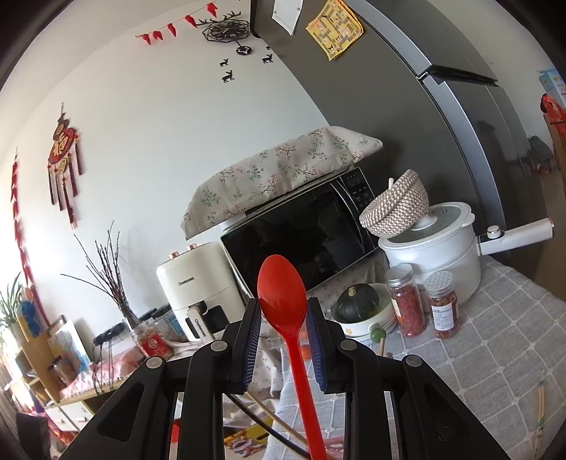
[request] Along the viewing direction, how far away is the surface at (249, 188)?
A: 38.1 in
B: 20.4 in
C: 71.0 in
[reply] B: 20.4 in
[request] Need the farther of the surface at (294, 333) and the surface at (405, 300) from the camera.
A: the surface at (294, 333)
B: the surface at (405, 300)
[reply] B: the surface at (405, 300)
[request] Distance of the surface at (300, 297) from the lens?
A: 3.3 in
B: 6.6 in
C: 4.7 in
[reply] C: 4.7 in
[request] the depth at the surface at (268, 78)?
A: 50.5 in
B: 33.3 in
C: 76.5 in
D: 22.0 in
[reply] B: 33.3 in
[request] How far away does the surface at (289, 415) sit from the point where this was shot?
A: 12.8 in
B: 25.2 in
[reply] A: 12.8 in
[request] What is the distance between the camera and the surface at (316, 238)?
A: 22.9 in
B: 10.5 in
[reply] A: 22.9 in
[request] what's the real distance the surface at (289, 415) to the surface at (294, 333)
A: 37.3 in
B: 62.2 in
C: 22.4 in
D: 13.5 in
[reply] D: 13.5 in
